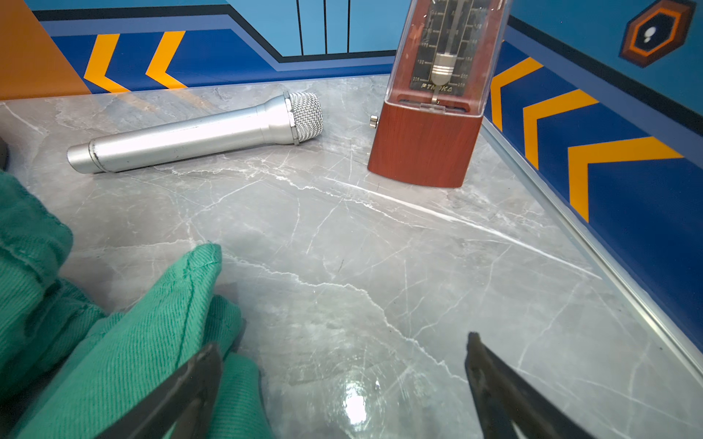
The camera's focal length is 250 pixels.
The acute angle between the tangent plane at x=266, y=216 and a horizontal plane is 0°.
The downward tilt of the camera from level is 52°.
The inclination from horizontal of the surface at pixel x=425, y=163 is 79°.
